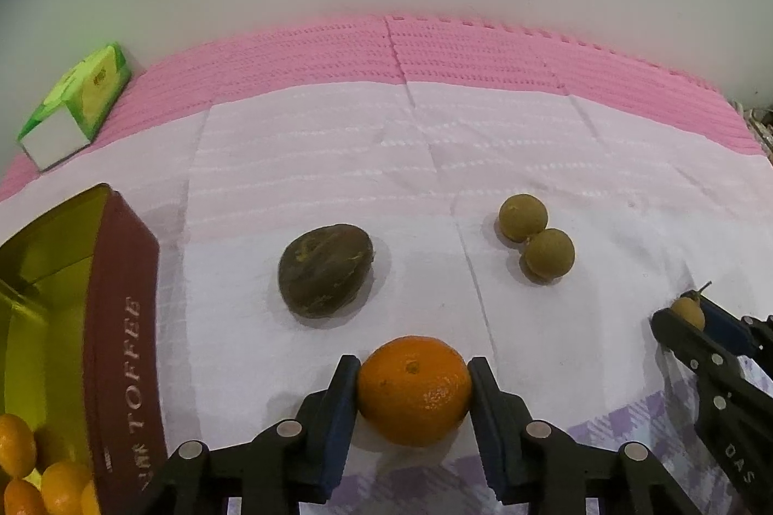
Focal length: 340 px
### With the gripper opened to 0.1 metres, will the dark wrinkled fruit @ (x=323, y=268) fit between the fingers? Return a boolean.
True

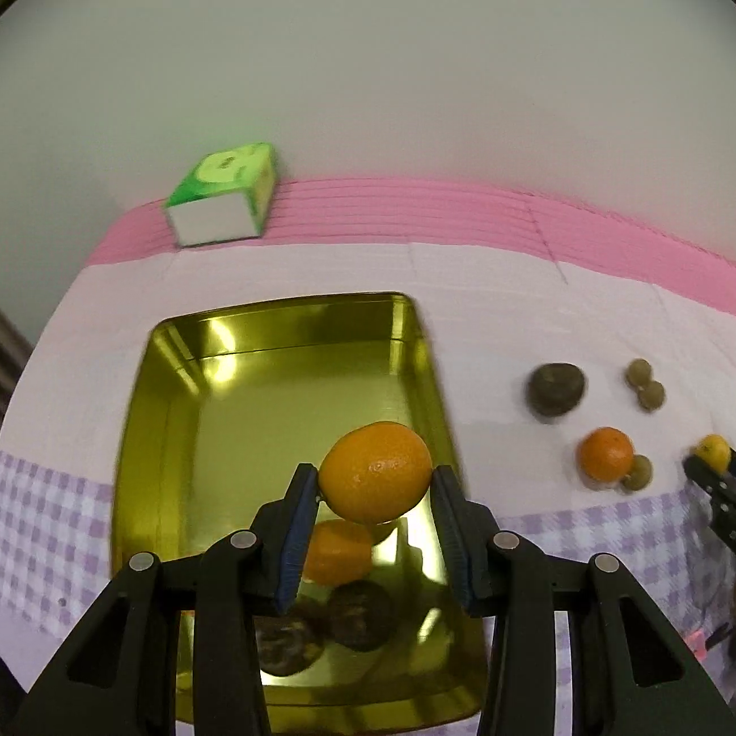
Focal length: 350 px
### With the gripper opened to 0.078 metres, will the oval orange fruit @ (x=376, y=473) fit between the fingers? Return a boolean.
True

